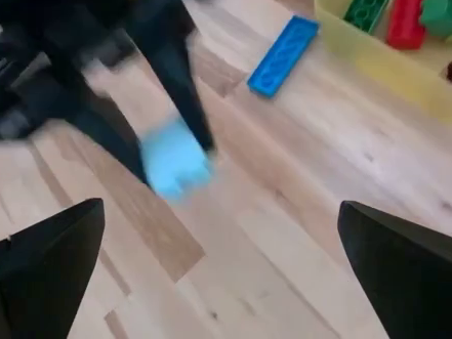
<question>how far to the red block near (x=407, y=32) from gripper tips in each direction
Reply in plain English.</question>
<answer>The move that takes the tool tip to the red block near (x=407, y=32), in its own frame, is 0.195 m right, 0.056 m up and 0.246 m forward.</answer>
<question>For alignment with the small pale blue block near (x=174, y=158), would you move the gripper left or right? Reply in plain English.</question>
<answer>From the hand's current position, the small pale blue block near (x=174, y=158) is to the left.</answer>
<question>Distance of the green block near (x=368, y=5) from the gripper fingertips? Reply in plain English.</question>
<answer>The green block near (x=368, y=5) lies roughly 0.334 m from the fingertips.</answer>
